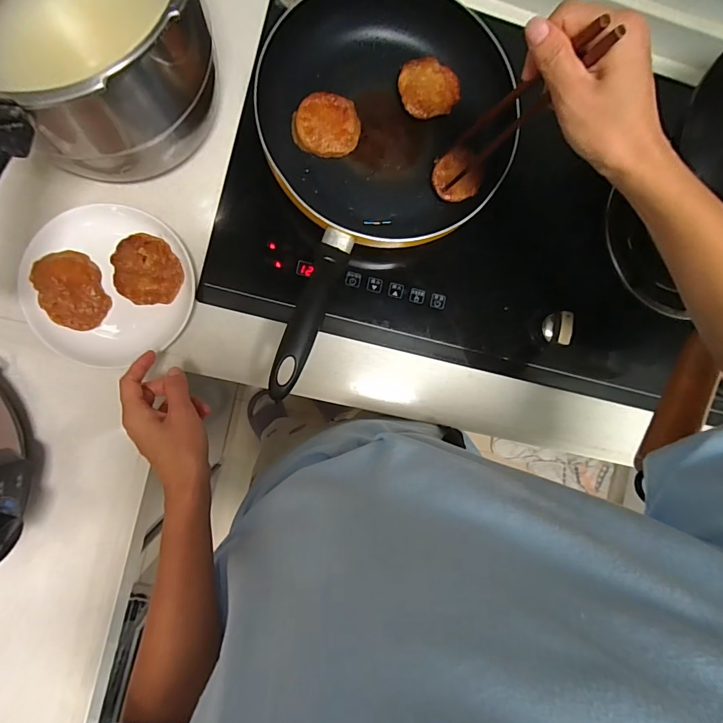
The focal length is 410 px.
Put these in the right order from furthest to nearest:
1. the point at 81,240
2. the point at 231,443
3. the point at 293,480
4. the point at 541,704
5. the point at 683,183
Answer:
the point at 231,443 > the point at 81,240 > the point at 293,480 > the point at 683,183 > the point at 541,704

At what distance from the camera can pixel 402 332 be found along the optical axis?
0.497 m

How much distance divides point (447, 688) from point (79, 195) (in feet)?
1.827

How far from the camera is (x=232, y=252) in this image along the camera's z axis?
1.571 ft

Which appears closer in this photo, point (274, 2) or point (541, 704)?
point (541, 704)

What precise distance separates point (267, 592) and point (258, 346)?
295 millimetres

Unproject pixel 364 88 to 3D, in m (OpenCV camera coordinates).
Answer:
(0.004, -0.322, 0.487)

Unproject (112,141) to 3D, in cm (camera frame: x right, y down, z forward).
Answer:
(-24.4, -21.6, 40.4)

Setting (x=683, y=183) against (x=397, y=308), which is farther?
(x=397, y=308)

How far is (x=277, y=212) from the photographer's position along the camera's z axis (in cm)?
48.1

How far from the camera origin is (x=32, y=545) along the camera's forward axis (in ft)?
1.476

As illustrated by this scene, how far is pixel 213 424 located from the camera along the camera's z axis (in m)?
1.168

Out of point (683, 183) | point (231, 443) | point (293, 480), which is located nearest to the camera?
point (683, 183)

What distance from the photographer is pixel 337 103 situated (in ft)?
1.532

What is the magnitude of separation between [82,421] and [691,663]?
53.6cm

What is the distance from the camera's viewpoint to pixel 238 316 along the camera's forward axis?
482mm

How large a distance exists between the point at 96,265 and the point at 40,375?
0.137m

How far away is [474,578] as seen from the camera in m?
0.209

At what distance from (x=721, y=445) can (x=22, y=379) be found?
621 mm

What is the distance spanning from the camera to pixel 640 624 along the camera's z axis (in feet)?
0.544

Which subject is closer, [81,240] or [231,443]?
[81,240]

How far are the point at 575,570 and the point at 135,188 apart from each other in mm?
539

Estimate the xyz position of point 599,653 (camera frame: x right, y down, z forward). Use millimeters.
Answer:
(91, 111, 157)
